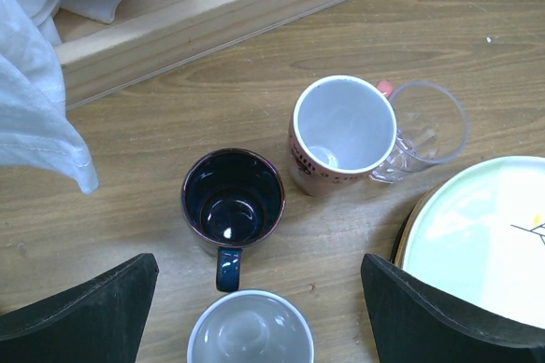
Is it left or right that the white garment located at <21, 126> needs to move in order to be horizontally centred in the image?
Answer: right
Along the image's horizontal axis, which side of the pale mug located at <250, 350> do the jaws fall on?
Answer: right
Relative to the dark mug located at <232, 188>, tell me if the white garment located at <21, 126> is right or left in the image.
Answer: left
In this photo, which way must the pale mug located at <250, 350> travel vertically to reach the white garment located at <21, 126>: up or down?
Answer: up
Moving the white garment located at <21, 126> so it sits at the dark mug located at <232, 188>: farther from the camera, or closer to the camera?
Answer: farther
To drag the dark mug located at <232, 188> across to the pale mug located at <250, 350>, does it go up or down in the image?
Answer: down
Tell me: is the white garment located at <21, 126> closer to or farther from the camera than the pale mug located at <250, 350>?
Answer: closer
